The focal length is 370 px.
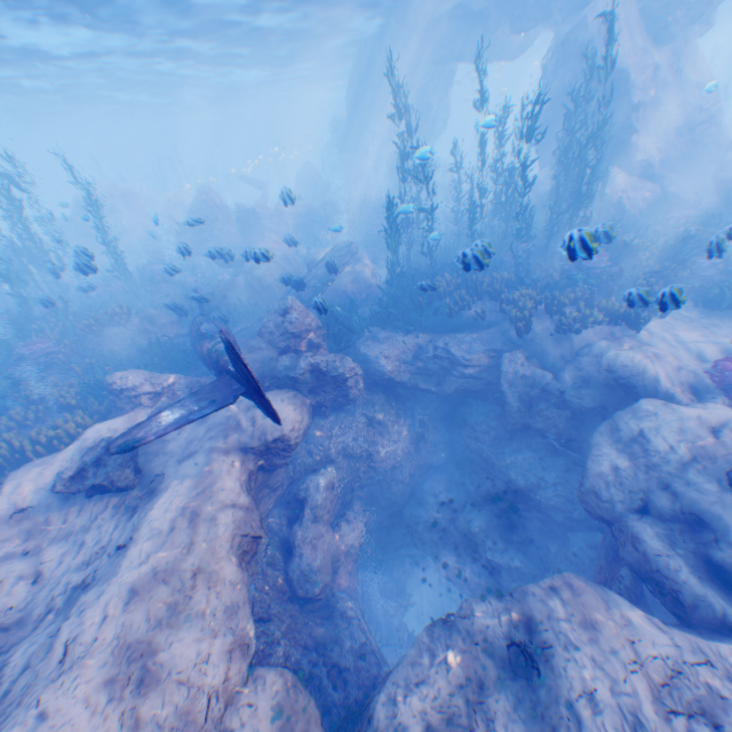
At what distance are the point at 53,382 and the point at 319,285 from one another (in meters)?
9.77

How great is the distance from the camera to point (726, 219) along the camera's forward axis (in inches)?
640

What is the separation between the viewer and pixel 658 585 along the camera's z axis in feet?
21.8

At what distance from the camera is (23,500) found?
7.49 m

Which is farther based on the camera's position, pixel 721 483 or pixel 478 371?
pixel 478 371

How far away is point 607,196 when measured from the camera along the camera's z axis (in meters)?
16.2

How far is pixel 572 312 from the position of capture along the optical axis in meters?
10.9

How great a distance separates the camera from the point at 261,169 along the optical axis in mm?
65875

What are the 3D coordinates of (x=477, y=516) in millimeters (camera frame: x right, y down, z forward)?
(3890, 5246, 12766)

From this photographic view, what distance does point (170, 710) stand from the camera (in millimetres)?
4586

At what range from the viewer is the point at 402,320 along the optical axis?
44.9 ft

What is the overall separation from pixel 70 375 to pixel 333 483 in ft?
34.8

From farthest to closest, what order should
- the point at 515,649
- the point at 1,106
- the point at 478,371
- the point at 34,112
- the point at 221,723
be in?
1. the point at 34,112
2. the point at 1,106
3. the point at 478,371
4. the point at 515,649
5. the point at 221,723

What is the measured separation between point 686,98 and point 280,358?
25.0 metres

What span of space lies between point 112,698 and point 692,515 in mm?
9620

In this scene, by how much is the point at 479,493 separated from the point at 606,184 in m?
15.9

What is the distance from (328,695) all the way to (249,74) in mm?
46239

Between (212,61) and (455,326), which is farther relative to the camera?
(212,61)

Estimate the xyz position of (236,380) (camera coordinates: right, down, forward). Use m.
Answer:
(-2.77, 0.30, 7.80)

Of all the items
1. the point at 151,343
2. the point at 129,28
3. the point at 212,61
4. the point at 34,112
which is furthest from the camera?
the point at 34,112

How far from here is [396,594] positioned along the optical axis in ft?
49.0

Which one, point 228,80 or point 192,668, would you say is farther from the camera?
point 228,80

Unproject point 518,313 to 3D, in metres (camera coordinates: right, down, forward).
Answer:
(4.69, -1.60, 11.24)
